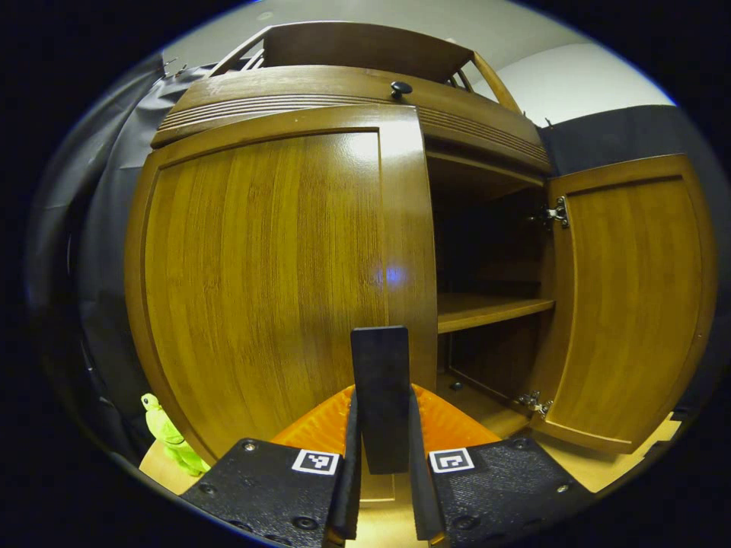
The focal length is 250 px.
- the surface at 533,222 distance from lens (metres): 0.316
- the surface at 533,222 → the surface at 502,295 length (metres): 0.164
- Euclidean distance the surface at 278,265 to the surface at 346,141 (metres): 0.114
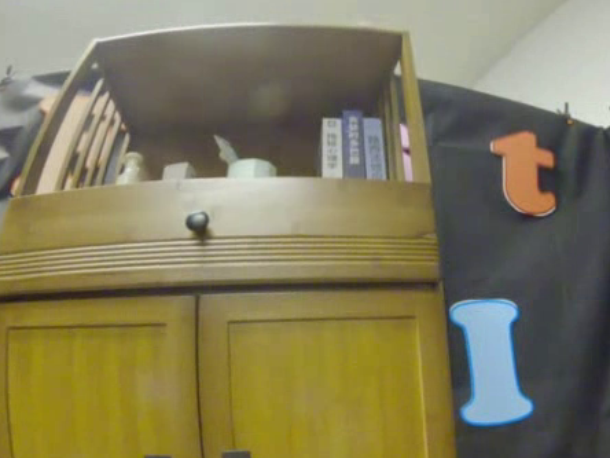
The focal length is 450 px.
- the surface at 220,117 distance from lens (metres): 1.043
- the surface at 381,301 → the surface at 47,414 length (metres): 0.431
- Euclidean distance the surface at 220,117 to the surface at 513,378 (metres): 1.005
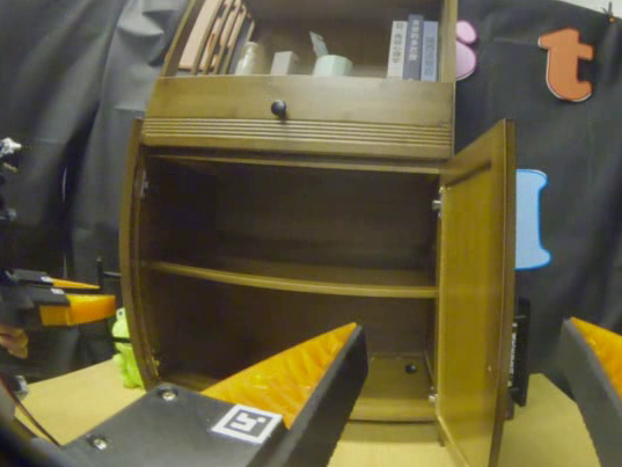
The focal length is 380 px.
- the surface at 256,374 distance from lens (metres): 0.130
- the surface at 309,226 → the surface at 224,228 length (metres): 0.218
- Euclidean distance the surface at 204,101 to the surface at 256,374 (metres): 0.570
